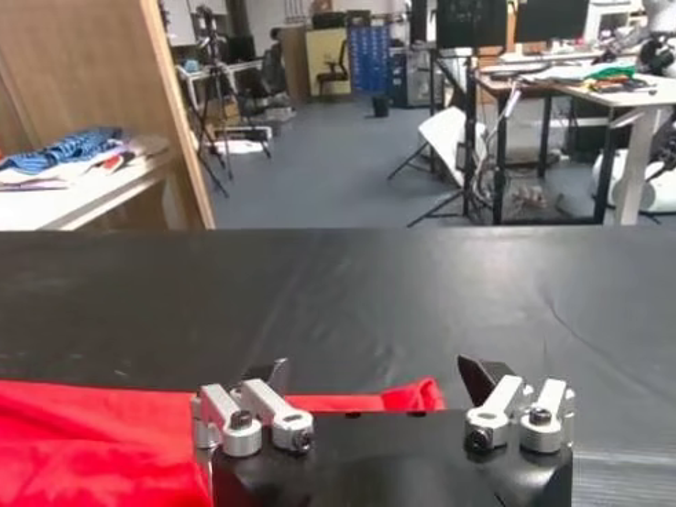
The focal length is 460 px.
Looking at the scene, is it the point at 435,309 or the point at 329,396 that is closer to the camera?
the point at 329,396

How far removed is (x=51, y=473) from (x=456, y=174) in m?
2.961

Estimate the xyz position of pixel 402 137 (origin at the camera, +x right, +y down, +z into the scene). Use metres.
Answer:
(0.651, -1.161, 4.526)

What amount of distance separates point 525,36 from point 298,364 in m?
3.613

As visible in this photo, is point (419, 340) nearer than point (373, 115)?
Yes

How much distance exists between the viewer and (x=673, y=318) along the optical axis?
0.377 m

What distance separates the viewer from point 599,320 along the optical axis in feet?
1.269

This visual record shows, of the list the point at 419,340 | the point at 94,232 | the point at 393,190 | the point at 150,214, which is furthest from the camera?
the point at 393,190

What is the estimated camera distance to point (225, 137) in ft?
14.803

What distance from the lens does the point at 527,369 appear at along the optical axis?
0.344 meters

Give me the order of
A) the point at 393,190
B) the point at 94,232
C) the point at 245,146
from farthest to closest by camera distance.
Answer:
the point at 245,146, the point at 393,190, the point at 94,232

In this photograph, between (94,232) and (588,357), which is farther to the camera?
(94,232)

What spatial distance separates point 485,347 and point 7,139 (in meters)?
1.675

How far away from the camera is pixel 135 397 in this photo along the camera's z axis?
0.346 m

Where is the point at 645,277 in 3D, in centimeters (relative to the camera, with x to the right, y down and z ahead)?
(30.7, 2.4, 43.7)

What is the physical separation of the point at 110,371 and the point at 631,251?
539 millimetres

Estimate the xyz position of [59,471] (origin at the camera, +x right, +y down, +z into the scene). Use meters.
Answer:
(-0.174, 0.137, 0.285)

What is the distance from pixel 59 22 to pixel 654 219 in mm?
2675

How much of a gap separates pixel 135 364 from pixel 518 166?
3255 millimetres

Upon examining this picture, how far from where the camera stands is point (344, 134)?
4919mm

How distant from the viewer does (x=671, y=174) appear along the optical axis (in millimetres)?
2265

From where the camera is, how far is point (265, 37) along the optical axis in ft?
21.817

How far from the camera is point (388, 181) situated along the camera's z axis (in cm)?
335.4
